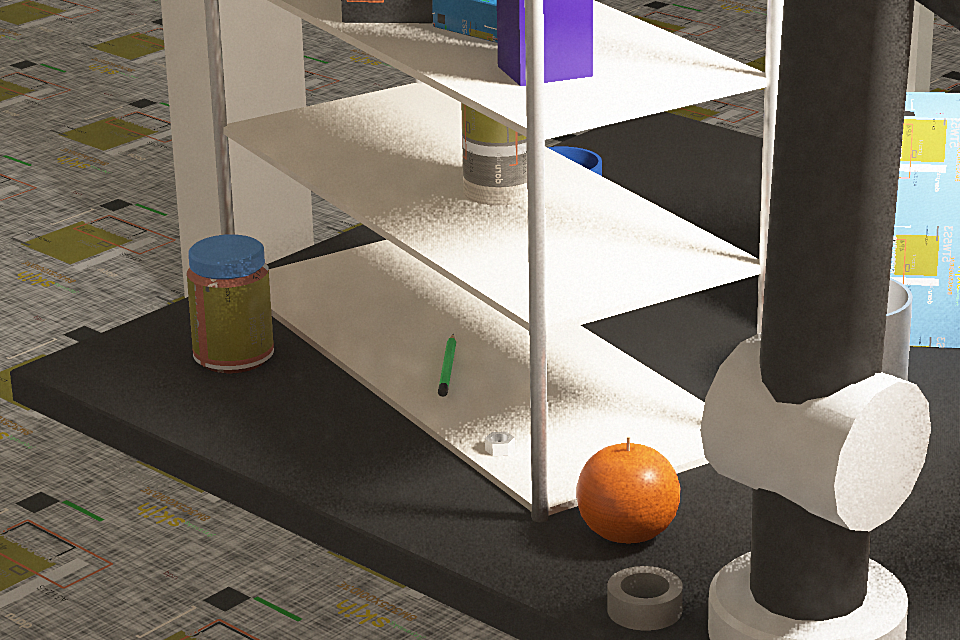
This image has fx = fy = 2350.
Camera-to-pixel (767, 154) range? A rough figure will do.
1.6 m.
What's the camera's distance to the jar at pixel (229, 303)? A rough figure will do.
It's roughly 1.8 m from the lens.
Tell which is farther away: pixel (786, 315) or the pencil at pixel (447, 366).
Probably the pencil at pixel (447, 366).
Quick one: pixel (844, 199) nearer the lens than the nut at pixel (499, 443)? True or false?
true
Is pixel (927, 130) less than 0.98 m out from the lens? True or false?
false
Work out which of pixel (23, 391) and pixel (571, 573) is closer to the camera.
The nearer one is pixel (571, 573).
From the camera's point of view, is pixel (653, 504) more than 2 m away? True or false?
false
